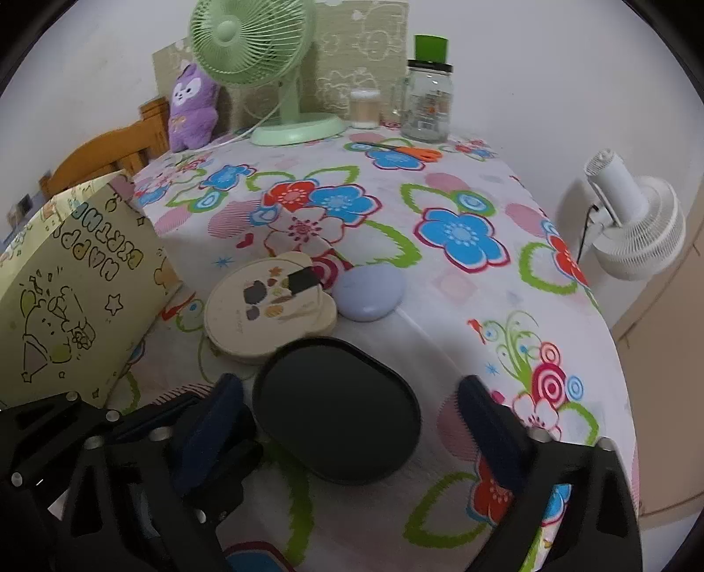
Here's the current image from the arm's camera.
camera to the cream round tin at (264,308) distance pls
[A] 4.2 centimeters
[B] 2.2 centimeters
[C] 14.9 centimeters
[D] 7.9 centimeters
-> C
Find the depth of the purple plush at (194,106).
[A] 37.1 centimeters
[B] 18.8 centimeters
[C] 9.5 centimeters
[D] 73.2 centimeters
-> A
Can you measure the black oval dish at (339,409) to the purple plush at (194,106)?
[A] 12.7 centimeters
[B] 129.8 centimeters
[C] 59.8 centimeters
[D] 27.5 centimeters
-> C
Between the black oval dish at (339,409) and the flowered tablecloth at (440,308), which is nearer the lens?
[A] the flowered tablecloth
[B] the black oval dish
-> B
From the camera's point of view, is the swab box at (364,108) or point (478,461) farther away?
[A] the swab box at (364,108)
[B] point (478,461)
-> A
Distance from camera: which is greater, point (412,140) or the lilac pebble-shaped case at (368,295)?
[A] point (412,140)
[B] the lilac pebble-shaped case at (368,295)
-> A
